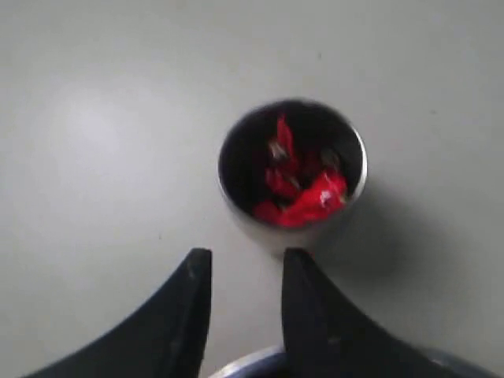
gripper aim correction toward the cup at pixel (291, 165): Right: 2.1 cm, up: 0.9 cm.
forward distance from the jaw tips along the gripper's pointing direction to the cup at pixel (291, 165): 7.7 cm.
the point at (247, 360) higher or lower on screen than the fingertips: Lower.
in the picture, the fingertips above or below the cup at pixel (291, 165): Below.
